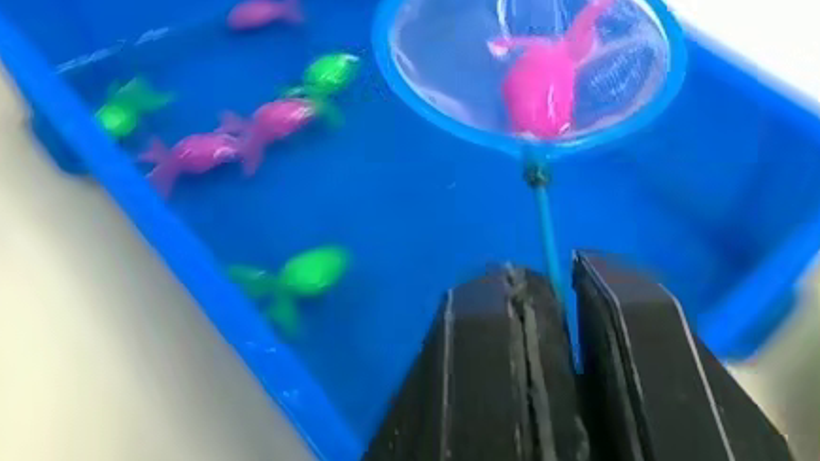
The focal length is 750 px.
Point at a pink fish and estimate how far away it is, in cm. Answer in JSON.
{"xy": [257, 12], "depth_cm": 35.2}
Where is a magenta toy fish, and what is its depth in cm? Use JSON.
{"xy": [199, 153], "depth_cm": 29.1}
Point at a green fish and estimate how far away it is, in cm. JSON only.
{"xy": [316, 271], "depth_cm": 26.0}
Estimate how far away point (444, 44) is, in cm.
17.7
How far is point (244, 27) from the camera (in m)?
0.35
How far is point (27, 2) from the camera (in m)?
0.29
